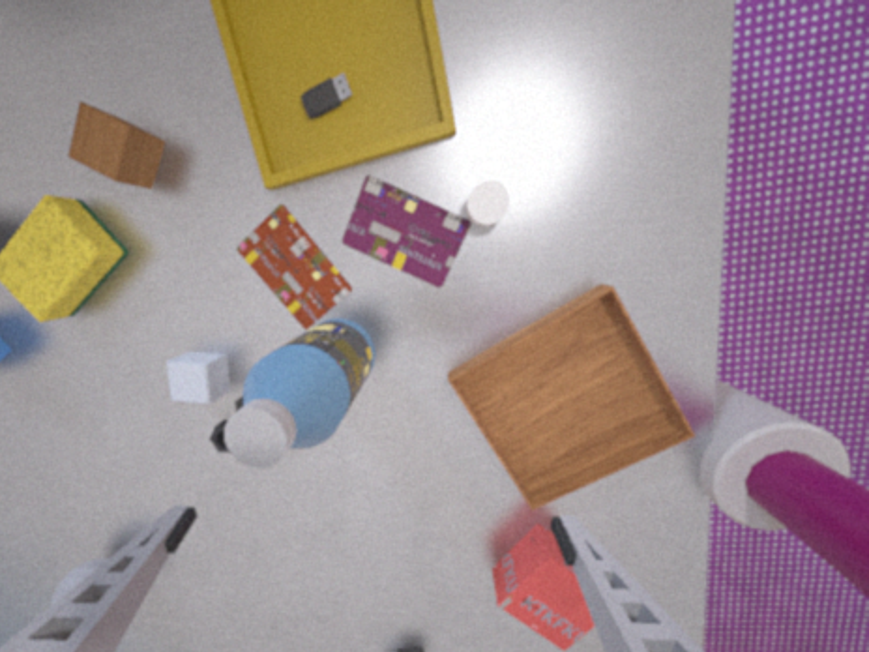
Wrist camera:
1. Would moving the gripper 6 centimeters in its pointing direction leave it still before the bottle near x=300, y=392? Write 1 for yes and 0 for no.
1
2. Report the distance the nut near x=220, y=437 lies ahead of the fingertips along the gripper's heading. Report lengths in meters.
Around 0.206 meters forward.
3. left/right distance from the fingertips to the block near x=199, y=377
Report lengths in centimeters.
15.4 centimeters to the left, roughly.
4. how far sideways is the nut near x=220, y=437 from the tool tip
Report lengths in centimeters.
15.6 centimeters to the left to line up with the nut near x=220, y=437.
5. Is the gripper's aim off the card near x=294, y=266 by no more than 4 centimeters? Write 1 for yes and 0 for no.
0
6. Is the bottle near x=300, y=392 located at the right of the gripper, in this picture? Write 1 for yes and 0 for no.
0
